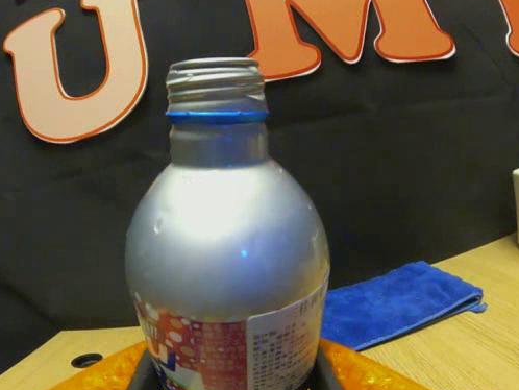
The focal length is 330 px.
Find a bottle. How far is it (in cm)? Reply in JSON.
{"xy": [225, 237], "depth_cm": 7.9}
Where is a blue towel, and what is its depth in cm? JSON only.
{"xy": [387, 305], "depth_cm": 38.6}
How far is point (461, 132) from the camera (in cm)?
44.1
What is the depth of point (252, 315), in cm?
8.0
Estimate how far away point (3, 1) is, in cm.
45.2
